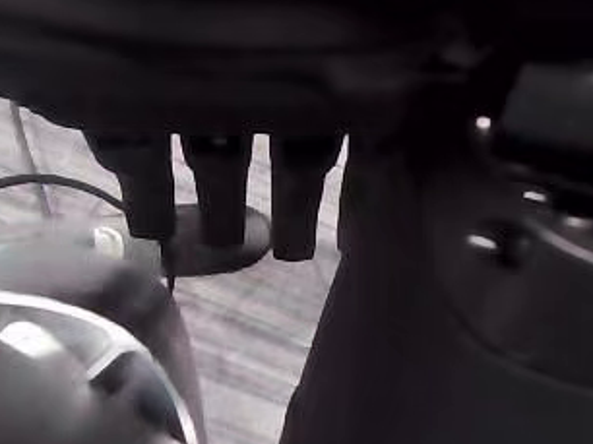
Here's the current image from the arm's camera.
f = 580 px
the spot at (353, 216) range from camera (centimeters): 7.8
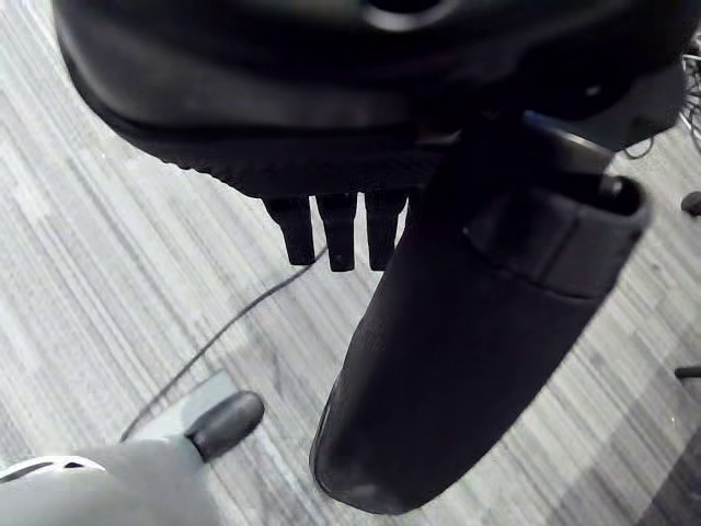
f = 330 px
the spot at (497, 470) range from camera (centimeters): 66.2
